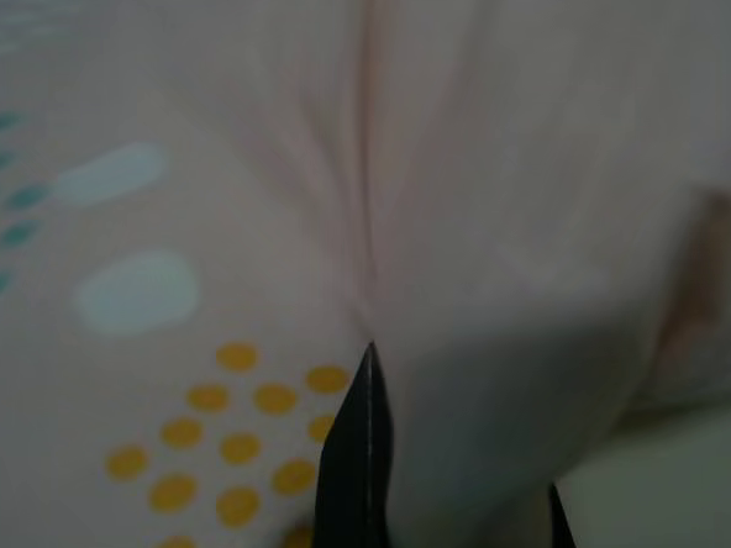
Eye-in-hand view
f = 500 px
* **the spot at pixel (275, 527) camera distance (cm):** 8.0
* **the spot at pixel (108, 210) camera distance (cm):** 11.3
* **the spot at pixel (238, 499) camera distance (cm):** 8.3
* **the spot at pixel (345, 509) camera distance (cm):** 6.3
